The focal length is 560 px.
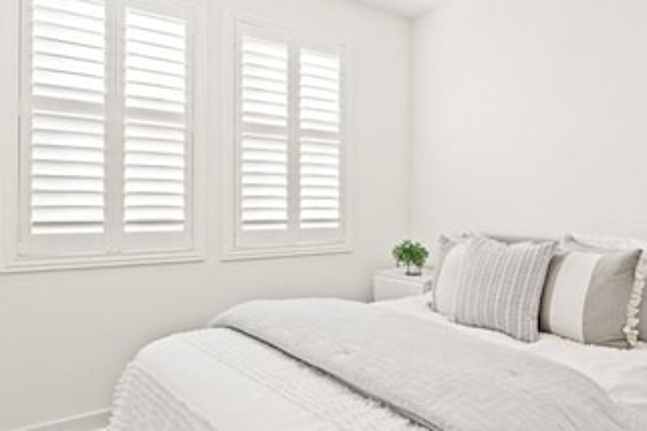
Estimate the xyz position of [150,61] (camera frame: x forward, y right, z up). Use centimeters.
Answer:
(321, -93, 85)

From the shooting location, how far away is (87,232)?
3.07m

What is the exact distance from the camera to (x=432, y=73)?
4083mm

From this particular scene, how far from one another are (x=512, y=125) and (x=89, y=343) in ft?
8.90

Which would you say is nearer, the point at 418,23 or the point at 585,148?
the point at 585,148

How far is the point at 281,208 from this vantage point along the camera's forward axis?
372cm

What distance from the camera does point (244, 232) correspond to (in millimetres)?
3577

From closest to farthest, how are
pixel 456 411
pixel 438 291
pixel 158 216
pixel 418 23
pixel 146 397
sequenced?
pixel 456 411
pixel 146 397
pixel 438 291
pixel 158 216
pixel 418 23

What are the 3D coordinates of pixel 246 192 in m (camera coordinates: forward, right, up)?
(3.58, -0.45, 0.15)

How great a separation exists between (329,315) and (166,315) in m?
1.40

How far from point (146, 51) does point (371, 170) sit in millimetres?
1708

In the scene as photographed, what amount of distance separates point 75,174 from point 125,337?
91cm

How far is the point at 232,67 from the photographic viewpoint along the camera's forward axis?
11.5 ft

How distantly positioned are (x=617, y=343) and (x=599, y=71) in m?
1.55

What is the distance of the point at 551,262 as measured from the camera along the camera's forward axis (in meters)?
2.34

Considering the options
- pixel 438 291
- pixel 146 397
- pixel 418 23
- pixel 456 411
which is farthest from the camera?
pixel 418 23

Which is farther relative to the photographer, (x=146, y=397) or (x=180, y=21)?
(x=180, y=21)

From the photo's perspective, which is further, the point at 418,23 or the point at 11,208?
the point at 418,23

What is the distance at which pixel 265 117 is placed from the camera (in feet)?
11.9

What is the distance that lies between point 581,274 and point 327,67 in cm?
236

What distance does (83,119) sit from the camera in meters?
3.03

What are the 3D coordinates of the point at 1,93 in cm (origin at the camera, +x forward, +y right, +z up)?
(285, -149, 58)

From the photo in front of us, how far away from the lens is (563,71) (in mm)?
3062
